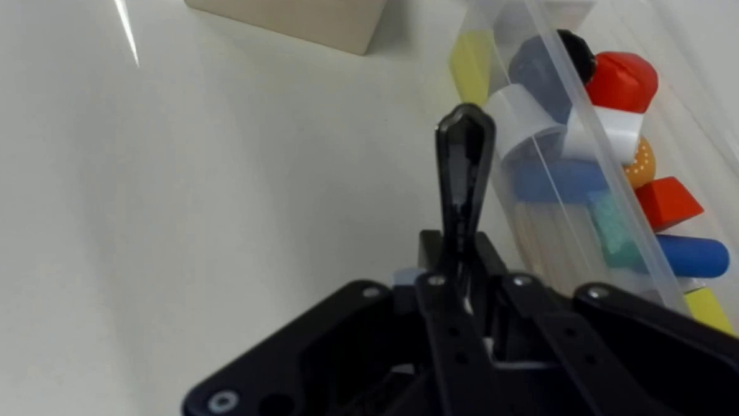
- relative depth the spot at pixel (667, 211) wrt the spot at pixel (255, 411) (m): 0.242
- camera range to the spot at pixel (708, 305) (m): 0.320
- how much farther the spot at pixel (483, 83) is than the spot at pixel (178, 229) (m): 0.075
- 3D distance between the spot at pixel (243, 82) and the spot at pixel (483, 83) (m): 0.168
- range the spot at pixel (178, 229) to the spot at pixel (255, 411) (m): 0.195
